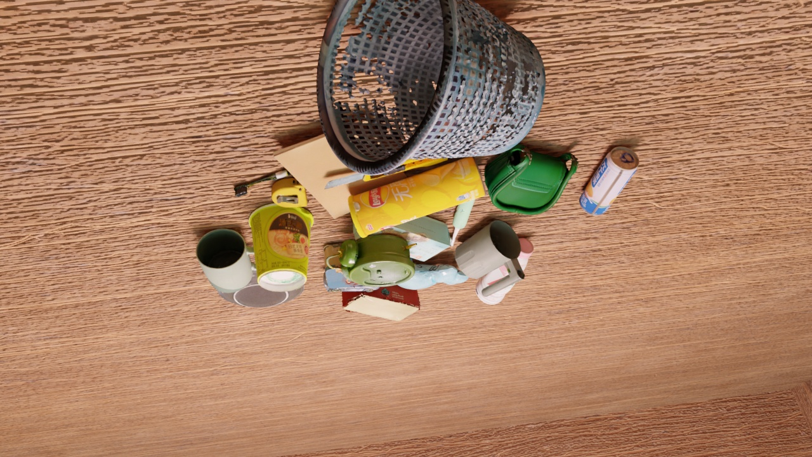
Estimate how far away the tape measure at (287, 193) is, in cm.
93.4
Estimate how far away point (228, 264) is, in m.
1.003
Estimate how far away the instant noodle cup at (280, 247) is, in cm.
98.9
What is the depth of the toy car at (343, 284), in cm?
118.9
